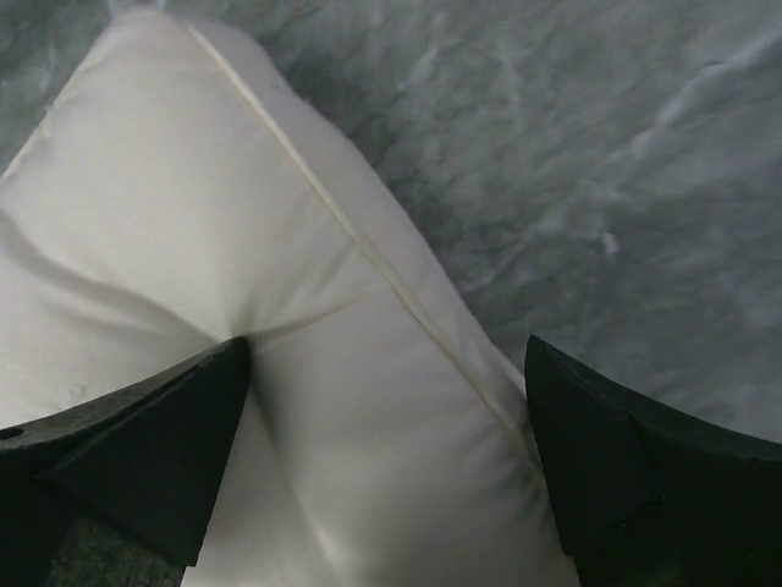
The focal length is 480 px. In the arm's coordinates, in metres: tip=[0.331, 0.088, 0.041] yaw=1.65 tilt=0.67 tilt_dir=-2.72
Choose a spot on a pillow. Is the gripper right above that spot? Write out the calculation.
Pillow: at (186, 210)
Where the gripper would land: (383, 350)
Gap right in the image ≈ -0.061 m
Gap up in the image ≈ 0.043 m
Image right, in the arm's axes = (cos(yaw), sin(yaw)) = (cos(1.65), sin(1.65)) = (-0.079, 0.997)
Image up, in the arm's axes = (-sin(yaw), cos(yaw)) = (-0.997, -0.079)
Move = gap right * image right + gap up * image up = -0.061 * (-0.079, 0.997) + 0.043 * (-0.997, -0.079) = (-0.038, -0.064) m
Target = tip + move = (0.331, 0.088) + (-0.038, -0.064) = (0.293, 0.024) m
Length of the move = sqrt((-0.038)^2 + (-0.064)^2) = 0.074 m
Lined up (within 0.02 m)? 0.074 >= 0.02, so no
